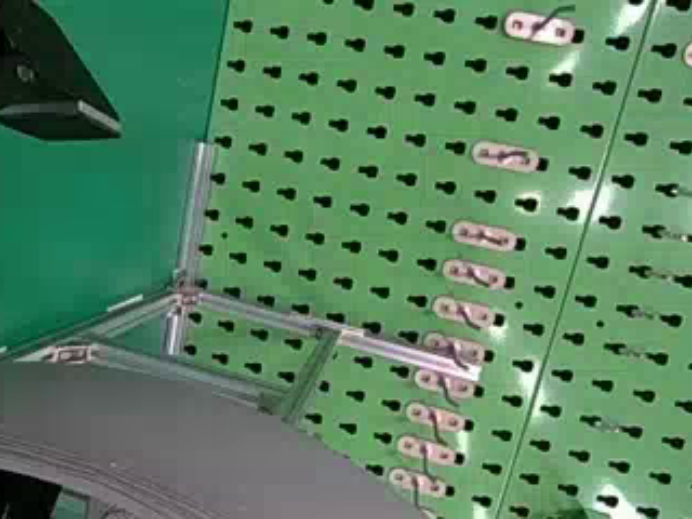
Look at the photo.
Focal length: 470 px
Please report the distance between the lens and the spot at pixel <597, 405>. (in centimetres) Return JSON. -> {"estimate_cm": 60.4}
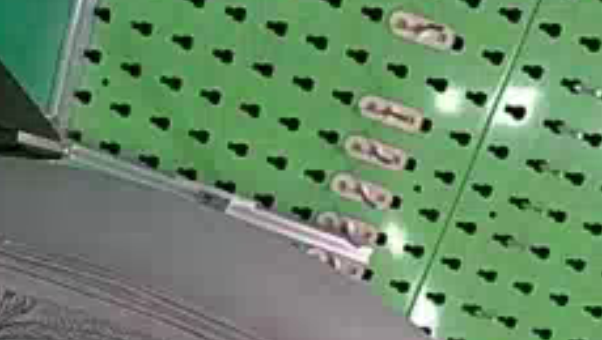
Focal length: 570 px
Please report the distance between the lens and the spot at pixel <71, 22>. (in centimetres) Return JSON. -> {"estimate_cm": 65.5}
